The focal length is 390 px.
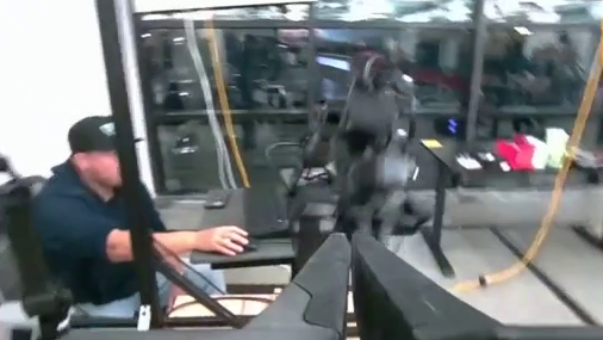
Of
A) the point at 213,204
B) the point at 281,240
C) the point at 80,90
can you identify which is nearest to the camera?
the point at 281,240

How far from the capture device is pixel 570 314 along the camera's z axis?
7.431 feet

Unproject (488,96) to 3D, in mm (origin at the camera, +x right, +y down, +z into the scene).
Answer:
(1902, -752, 3869)

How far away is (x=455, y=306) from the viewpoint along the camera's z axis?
0.063 meters

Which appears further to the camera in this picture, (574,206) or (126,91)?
(574,206)

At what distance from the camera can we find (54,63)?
112.83 inches

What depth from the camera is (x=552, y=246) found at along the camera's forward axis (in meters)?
3.052

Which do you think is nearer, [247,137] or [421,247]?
[421,247]

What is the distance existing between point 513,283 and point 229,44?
3.167 meters

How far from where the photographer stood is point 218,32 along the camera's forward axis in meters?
3.740

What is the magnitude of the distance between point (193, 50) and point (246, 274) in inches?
121.95

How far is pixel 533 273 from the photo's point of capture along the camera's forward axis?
105.94 inches

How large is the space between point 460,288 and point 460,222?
3.476ft

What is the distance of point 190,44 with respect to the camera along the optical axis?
148.01 inches

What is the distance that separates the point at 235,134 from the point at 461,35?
8.041 ft

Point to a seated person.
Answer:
(107, 229)

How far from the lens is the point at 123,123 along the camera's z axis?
2.526 ft

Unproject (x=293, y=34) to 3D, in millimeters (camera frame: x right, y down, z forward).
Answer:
(-70, -1301, 3742)
